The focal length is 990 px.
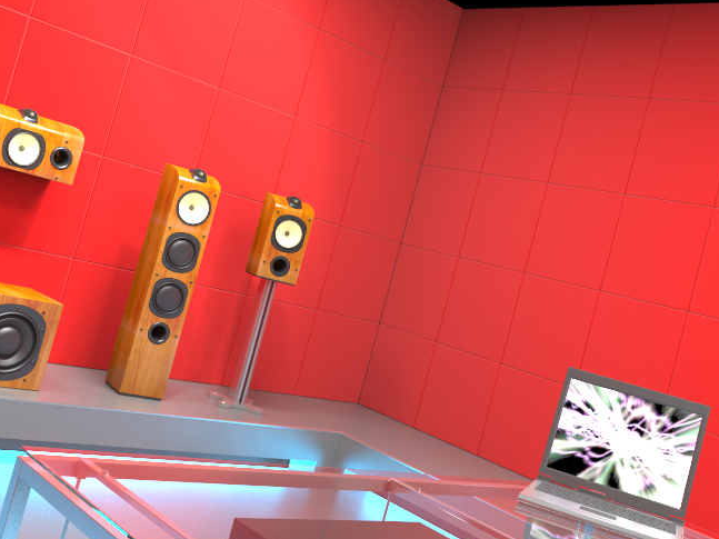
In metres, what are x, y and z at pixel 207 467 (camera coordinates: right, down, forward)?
(-0.26, 0.33, 1.69)

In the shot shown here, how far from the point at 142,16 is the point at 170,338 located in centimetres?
154

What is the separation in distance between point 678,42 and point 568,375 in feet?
9.83

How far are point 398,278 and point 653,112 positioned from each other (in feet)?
6.13

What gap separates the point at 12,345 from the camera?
12.9 ft

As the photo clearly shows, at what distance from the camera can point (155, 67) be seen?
477cm

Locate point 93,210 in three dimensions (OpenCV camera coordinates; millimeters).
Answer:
(-1252, -281, 4711)

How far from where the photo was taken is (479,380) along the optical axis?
17.5ft

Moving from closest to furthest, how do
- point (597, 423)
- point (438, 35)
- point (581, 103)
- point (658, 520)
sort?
point (658, 520) < point (597, 423) < point (581, 103) < point (438, 35)

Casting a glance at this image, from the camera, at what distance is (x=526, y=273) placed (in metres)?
5.23

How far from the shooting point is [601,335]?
4810 mm

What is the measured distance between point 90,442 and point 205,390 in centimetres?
108

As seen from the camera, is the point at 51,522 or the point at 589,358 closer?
the point at 51,522

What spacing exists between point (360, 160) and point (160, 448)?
2.16 metres

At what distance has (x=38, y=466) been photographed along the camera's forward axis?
4.93ft

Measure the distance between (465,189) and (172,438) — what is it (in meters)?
2.31

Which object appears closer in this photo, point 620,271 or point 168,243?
point 168,243

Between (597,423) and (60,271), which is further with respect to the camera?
(60,271)

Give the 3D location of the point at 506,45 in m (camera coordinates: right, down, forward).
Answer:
(0.85, -1.31, 5.66)

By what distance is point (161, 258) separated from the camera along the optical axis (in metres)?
4.41

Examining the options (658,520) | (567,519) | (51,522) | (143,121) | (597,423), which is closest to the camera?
(567,519)

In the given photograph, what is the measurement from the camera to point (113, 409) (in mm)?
4077

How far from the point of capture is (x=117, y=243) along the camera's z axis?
15.8 ft
